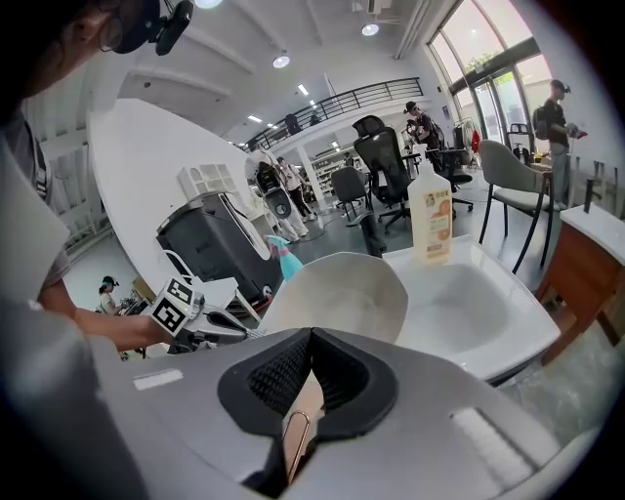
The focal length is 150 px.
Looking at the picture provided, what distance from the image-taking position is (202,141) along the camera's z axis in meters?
2.154

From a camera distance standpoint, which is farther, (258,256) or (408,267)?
(258,256)

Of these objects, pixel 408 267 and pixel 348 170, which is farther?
pixel 348 170

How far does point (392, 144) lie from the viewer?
1.020 metres

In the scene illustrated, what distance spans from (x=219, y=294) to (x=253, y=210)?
103.91 inches

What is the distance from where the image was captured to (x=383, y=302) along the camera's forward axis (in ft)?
1.089

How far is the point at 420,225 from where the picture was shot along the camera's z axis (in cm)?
33.2

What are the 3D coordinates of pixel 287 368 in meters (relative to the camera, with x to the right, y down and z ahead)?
(-0.015, 0.070, 0.076)

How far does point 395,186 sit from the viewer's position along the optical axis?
1260mm

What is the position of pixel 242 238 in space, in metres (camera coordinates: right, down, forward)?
(-0.624, -0.132, 1.249)

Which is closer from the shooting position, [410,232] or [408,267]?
[408,267]

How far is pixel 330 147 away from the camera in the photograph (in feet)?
15.180

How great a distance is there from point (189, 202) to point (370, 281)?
1.205 metres

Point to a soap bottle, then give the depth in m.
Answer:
[432, 220], 0.300 m

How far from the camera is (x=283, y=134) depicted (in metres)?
4.545

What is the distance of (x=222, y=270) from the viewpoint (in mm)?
1070

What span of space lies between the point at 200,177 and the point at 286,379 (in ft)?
9.712

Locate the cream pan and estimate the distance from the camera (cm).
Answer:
(337, 294), 42.5 cm

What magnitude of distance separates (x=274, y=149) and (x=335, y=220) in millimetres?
4207
